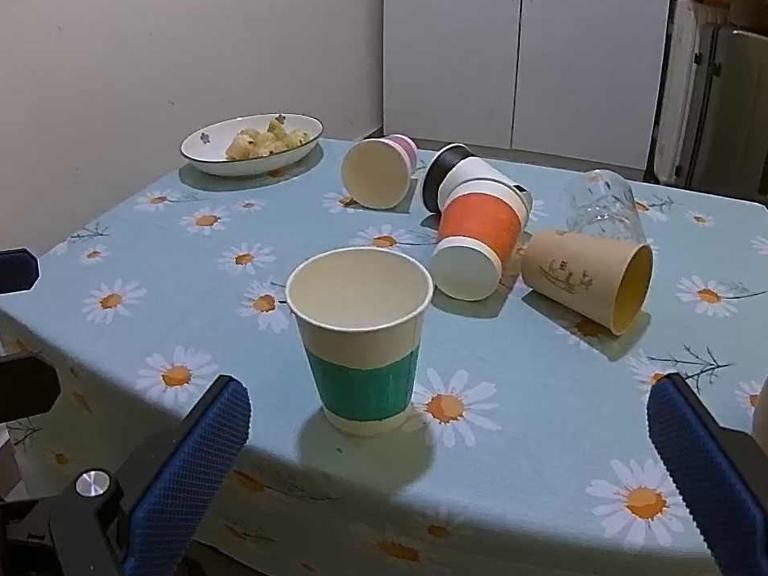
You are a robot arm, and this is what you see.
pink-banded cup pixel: (380,168)
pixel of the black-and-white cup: (459,175)
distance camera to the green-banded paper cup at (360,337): 22.2 cm
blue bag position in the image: No blue bag visible
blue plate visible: No
